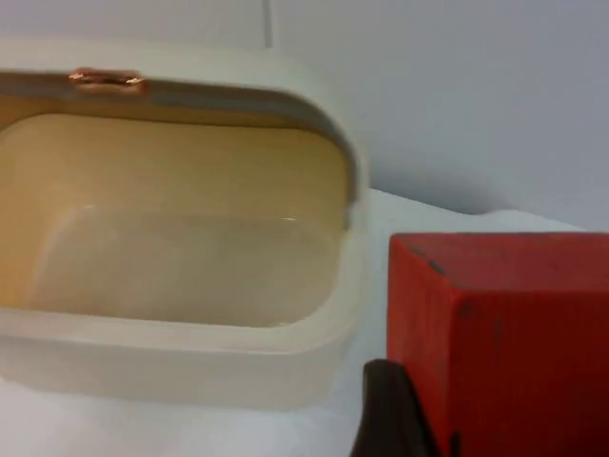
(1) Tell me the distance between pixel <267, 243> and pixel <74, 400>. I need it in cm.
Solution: 24.1 centimetres
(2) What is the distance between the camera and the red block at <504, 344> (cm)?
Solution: 8.5 centimetres
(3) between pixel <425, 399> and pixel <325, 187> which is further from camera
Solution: Pixel <325, 187>
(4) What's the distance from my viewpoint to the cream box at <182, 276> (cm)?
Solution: 59.5 centimetres
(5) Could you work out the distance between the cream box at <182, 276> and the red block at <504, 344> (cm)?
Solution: 53.3 centimetres
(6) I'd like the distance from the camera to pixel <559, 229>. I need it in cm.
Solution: 66.2 centimetres
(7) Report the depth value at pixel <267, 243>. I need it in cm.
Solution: 62.5 centimetres
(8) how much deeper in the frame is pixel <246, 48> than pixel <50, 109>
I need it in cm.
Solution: 9.1 centimetres
